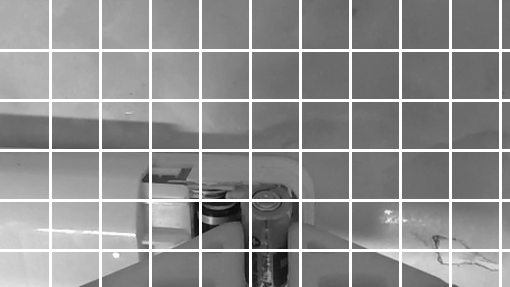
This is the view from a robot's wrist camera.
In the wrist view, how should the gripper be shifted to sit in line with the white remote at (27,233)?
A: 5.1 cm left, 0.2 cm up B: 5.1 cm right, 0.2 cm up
A
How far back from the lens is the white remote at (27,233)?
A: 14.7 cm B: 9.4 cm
B
